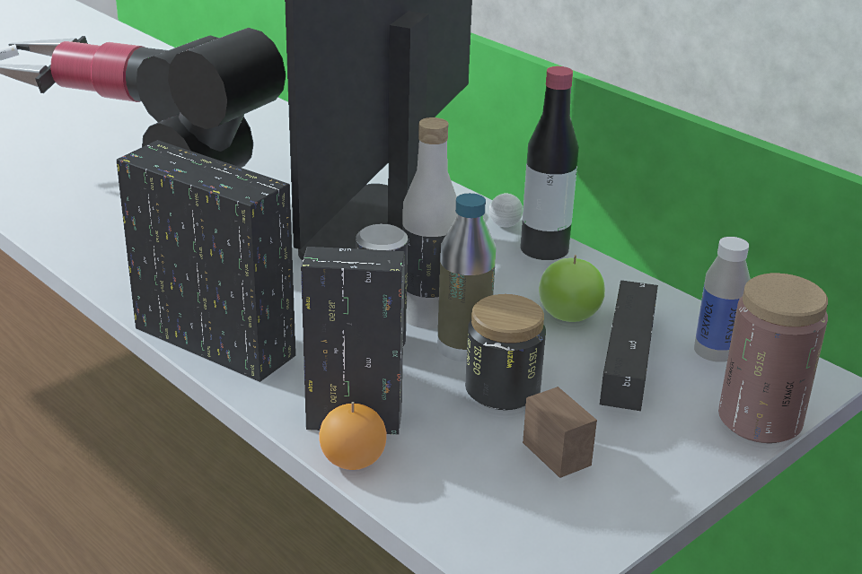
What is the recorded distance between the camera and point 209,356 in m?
1.273

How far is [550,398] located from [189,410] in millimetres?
1518

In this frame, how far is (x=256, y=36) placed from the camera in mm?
1340

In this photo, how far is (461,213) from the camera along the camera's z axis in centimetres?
121.7

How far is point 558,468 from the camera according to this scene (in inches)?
44.39

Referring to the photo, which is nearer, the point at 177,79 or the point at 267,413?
the point at 267,413

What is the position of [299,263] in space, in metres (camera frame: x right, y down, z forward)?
(-0.157, -0.028, 1.457)

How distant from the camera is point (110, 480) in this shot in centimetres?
232.9

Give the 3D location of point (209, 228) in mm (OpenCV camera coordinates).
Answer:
(-215, -57, 1187)

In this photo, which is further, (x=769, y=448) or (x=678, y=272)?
(x=678, y=272)

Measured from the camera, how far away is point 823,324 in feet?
3.691

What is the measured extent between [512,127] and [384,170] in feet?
0.707

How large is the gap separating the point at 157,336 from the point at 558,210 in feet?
1.599

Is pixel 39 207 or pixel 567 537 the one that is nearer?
pixel 567 537

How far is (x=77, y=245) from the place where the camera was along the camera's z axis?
58.26 inches

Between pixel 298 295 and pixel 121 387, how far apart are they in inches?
51.68

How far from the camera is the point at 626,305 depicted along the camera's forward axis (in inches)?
51.95
